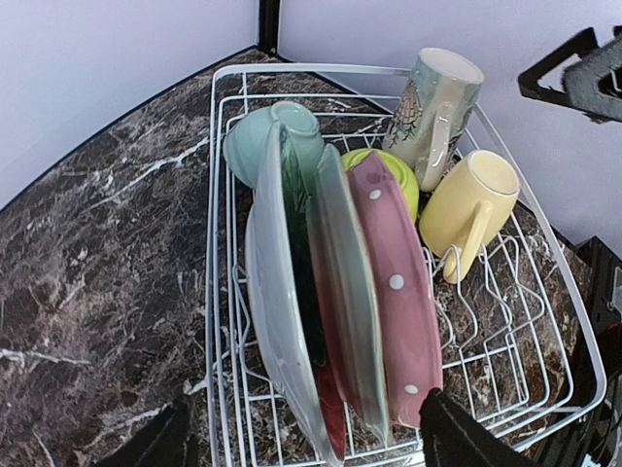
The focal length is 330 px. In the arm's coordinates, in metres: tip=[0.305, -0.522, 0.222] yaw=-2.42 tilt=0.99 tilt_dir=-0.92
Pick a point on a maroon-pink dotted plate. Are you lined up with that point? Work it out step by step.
Maroon-pink dotted plate: pixel (394, 282)
Going straight down, the gripper lands at: (306, 413)
Offset right in the image ≈ 0.040 m
Offset up in the image ≈ 0.053 m
Image right, in the arm's axes = (cos(yaw), sin(yaw)) = (cos(-2.42), sin(-2.42)) = (-0.751, -0.661)
Image up, in the arm's axes = (-sin(yaw), cos(yaw)) = (0.661, -0.751)
Move = offset right · image right + offset up · image up = 0.040 · (-0.751, -0.661) + 0.053 · (0.661, -0.751) = (0.005, -0.066) m
New position = tip + move = (0.305, -0.522) + (0.005, -0.066) = (0.310, -0.588) m
Length of the move = √(0.005² + (-0.066)²) = 0.066 m
Lined up (within 0.02 m)? 0.066 ≥ 0.02, so no
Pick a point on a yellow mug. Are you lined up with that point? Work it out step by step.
Yellow mug: pixel (471, 199)
Going straight down, the gripper lands at: (306, 413)
Offset right in the image ≈ 0.151 m
Offset up in the image ≈ 0.159 m
Image right, in the arm's axes = (cos(yaw), sin(yaw)) = (cos(-2.42), sin(-2.42)) = (-0.751, -0.661)
Image up, in the arm's axes = (-sin(yaw), cos(yaw)) = (0.661, -0.751)
Move = offset right · image right + offset up · image up = 0.151 · (-0.751, -0.661) + 0.159 · (0.661, -0.751) = (-0.008, -0.219) m
New position = tip + move = (0.305, -0.522) + (-0.008, -0.219) = (0.297, -0.741) m
Length of the move = √((-0.008)² + (-0.219)²) = 0.219 m
Lined up (within 0.02 m)? 0.219 ≥ 0.02, so no
